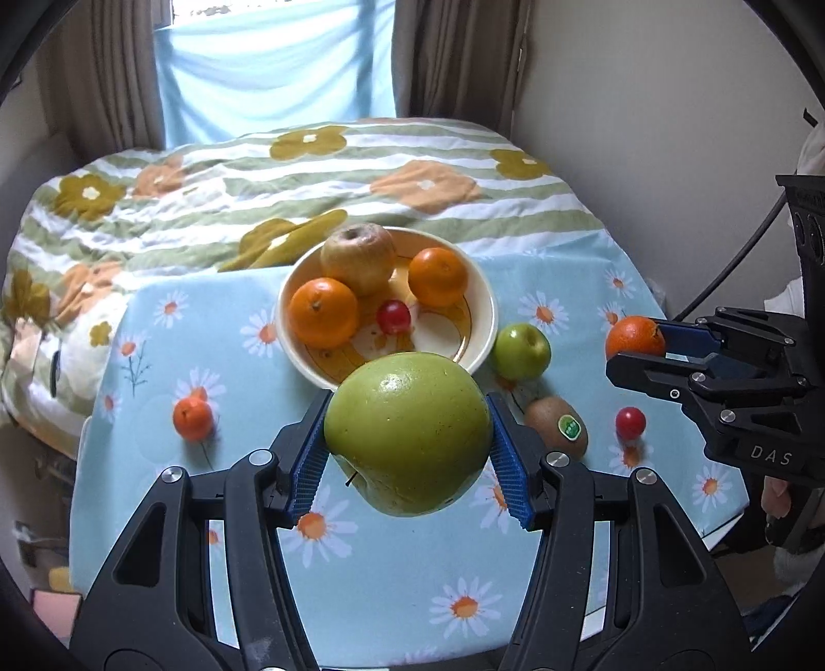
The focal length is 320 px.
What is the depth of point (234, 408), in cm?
23.8
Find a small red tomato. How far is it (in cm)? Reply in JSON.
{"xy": [393, 318], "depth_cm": 27.5}
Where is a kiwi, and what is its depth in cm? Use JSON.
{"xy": [562, 432], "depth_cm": 21.1}
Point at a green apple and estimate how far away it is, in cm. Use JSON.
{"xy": [408, 425], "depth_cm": 7.7}
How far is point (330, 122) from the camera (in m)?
1.02
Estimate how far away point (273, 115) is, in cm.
114.9
